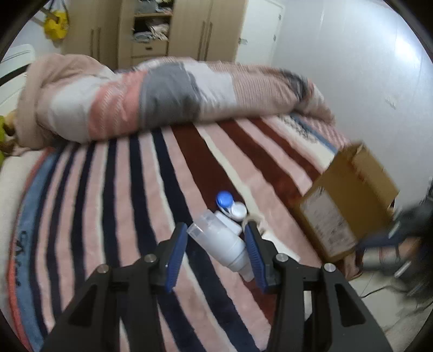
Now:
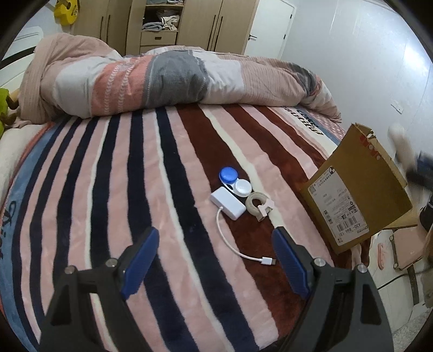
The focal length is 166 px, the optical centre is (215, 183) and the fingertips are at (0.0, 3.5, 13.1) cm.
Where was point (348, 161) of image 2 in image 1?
[338, 182]
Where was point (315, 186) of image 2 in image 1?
[307, 203]
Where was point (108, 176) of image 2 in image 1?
[113, 207]
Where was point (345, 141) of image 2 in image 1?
[334, 164]
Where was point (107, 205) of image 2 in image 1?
[116, 235]
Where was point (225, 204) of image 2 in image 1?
[223, 227]
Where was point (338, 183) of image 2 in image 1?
[328, 201]
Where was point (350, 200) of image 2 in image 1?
[340, 216]
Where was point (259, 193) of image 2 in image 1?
[254, 215]
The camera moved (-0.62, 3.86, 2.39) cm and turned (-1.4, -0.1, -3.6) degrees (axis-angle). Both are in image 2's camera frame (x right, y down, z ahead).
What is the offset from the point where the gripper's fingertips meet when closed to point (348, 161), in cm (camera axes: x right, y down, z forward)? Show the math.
In image 1: (338, 182)
Lens distortion: too large to triangulate
Depth by eye: about 18.8 cm
Right of the camera: about 19.9 cm
Down from the camera: about -3.3 cm
From the fingertips = (right, down, depth) - fingertips = (19.9, -3.3, 18.8) - (0.0, 3.5, 13.1) = (19.9, -6.8, 5.7) cm
Between the fingers? no
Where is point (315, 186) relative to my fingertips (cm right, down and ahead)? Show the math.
In image 1: (307, 203)
Lens distortion: too large to triangulate
Depth by eye: about 26.3 cm
Right of the camera: about 18.2 cm
Down from the camera: about 0.5 cm
From the fingertips = (right, down, depth) - fingertips = (18.2, 0.5, 26.3) - (0.0, 3.5, 13.1) = (18.2, -3.0, 13.2) cm
Between the fingers? no
